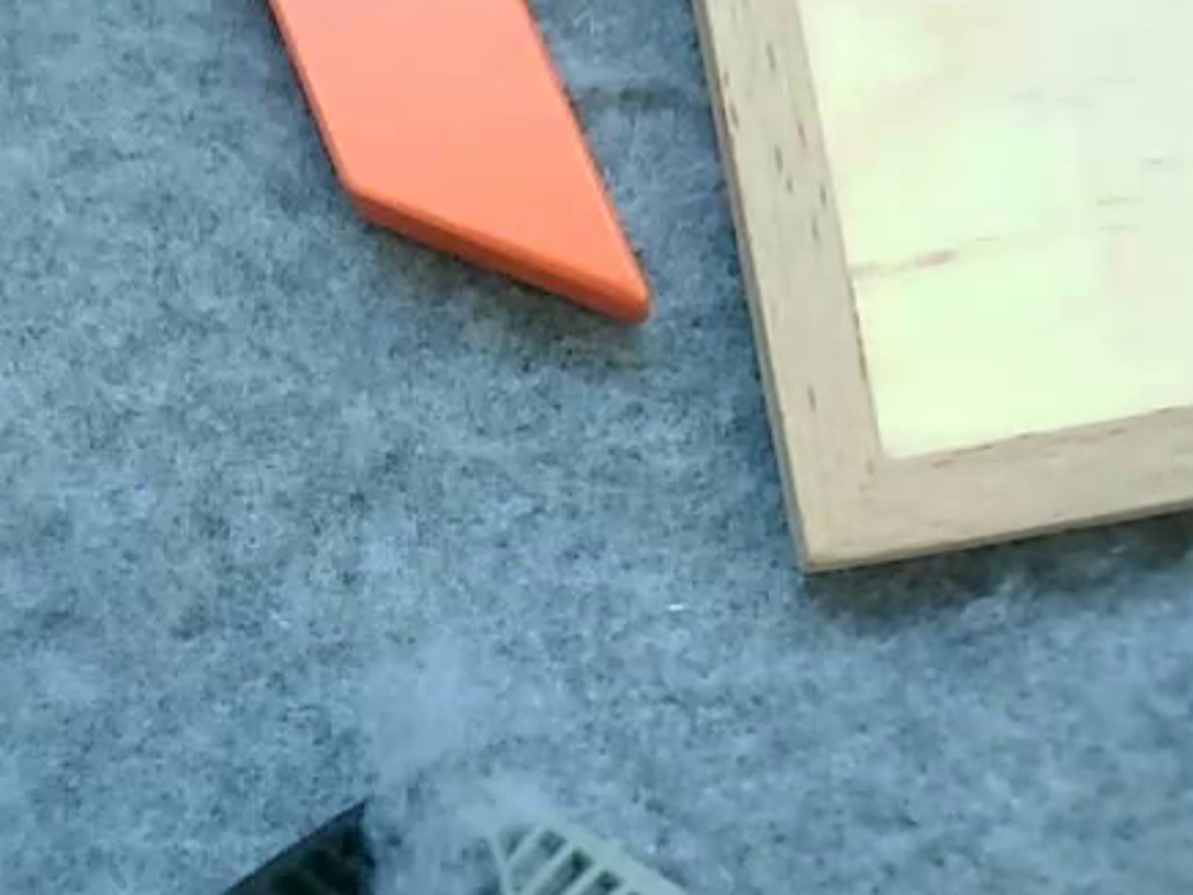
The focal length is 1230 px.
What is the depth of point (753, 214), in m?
0.12
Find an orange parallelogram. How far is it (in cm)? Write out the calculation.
Location: (447, 94)
Edges: (339, 177), (562, 84)
Apparent size = sqrt((562 - 339)^2 + (177 - 84)^2) = 242 px
Actual size: about 2.5 cm
Distance from the camera = focal length * actual size / apparent size = 1230 * 2.5 / 242 = 12.7 cm
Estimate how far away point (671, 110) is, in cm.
13.5
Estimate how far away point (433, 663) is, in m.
0.13
